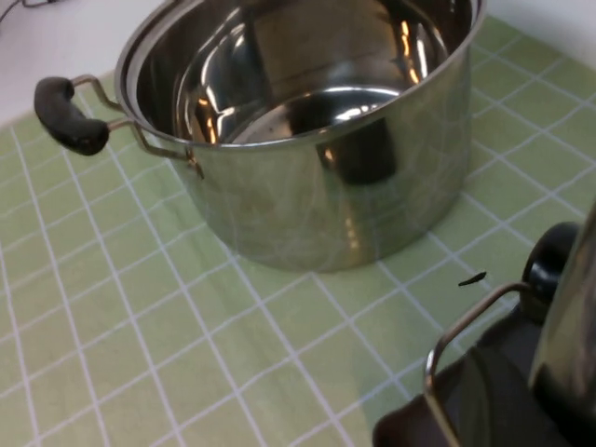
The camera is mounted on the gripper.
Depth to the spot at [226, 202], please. Seen from the camera, the spot at [226, 202] lies at a depth of 343 mm.
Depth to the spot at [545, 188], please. Seen from the camera, the spot at [545, 188] lies at a depth of 393 mm.
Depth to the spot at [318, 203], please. Seen from the camera, the spot at [318, 203] lies at a depth of 327 mm.
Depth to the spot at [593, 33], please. Seen from the camera, the spot at [593, 33] lies at a depth of 462 mm.
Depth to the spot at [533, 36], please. Seen from the camera, the spot at [533, 36] lies at a depth of 506 mm.
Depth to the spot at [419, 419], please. Seen from the camera, the spot at [419, 419] lies at a depth of 298 mm.
